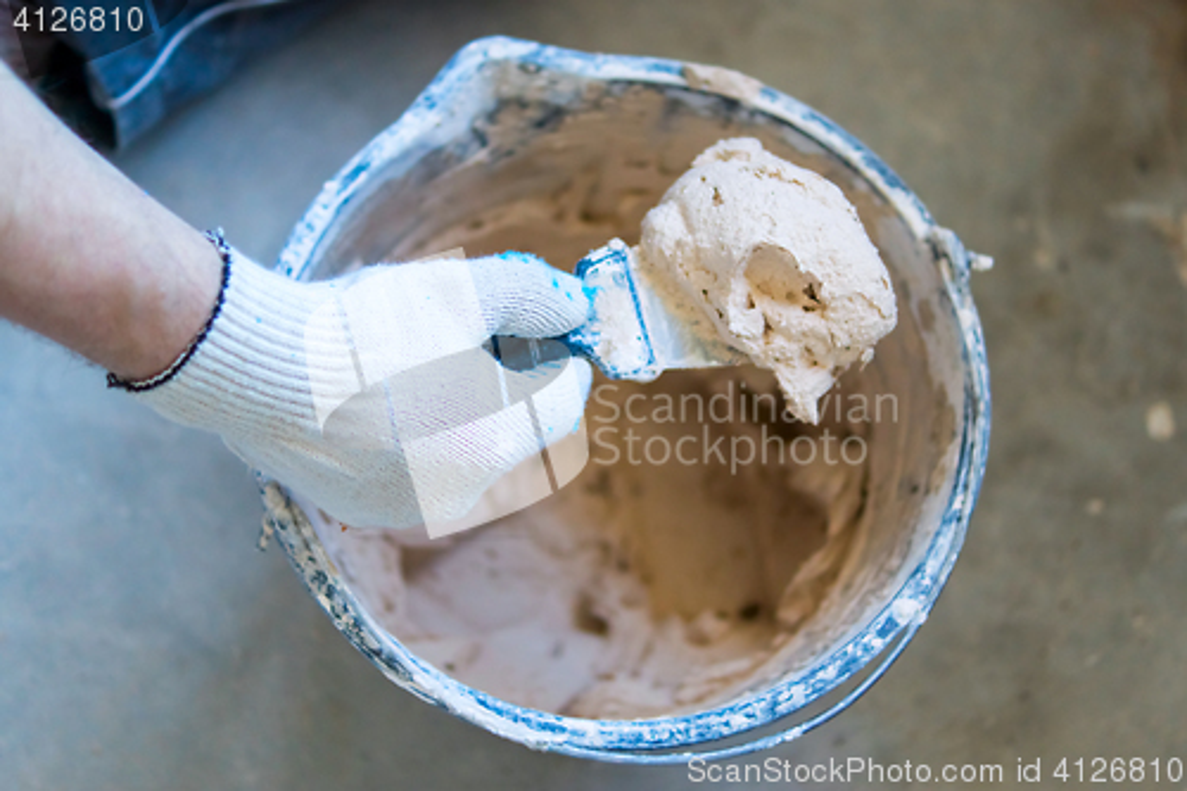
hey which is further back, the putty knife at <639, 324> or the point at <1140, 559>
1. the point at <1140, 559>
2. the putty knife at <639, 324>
1
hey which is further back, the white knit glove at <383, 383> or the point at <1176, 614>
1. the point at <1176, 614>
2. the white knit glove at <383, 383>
1
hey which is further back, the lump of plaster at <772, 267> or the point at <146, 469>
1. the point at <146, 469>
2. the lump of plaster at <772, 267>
1
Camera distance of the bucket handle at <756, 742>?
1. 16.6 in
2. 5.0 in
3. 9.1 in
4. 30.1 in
1
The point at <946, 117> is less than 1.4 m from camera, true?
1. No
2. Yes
2
